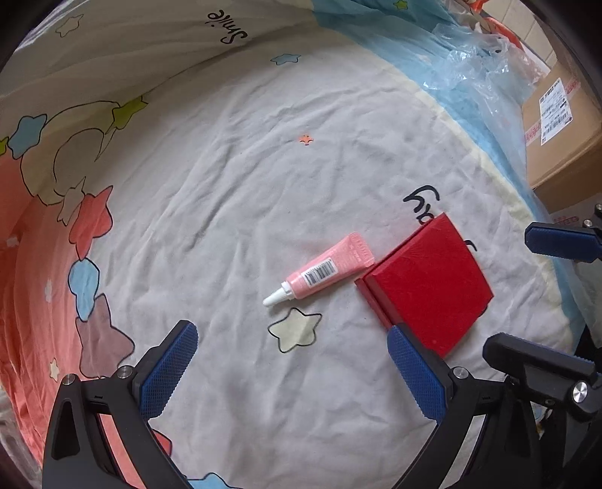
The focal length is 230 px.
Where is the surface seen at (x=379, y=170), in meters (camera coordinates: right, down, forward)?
(0.067, -0.067, 0.162)

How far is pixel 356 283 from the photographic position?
14.5cm

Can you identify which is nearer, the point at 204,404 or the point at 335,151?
the point at 204,404

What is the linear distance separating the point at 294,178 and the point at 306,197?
0.018 meters

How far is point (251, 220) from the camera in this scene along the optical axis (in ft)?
0.523

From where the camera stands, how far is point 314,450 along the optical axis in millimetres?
124

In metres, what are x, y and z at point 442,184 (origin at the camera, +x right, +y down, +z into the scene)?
(0.126, -0.061, 0.157)

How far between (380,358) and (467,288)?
7.1 centimetres

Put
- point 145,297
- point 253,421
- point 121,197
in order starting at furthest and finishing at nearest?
point 121,197 > point 145,297 > point 253,421

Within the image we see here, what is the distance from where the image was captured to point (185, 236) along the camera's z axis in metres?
0.160

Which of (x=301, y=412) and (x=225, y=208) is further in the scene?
(x=225, y=208)

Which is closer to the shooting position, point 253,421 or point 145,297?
point 253,421

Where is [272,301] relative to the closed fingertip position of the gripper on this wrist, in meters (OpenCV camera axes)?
(-0.012, -0.008, 0.010)

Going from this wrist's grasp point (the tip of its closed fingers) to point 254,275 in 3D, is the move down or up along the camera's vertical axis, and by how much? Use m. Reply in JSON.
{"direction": "up", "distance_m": 0.023}

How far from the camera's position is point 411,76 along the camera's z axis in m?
0.188

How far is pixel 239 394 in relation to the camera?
0.447 feet

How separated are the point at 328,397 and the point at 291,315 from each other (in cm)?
6.2

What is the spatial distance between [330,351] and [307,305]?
34 mm

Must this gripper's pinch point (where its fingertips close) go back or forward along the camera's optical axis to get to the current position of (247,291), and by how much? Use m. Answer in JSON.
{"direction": "forward", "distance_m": 0.020}

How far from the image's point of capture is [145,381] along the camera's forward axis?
0.061m

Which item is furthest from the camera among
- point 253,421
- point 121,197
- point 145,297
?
point 121,197

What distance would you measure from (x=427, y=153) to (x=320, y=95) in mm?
113

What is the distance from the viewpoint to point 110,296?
156mm

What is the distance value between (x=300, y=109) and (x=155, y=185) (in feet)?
0.478

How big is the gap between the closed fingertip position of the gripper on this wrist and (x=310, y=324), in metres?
0.019

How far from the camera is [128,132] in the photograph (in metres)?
0.192

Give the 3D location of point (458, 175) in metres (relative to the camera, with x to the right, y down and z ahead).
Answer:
(0.149, -0.073, 0.159)
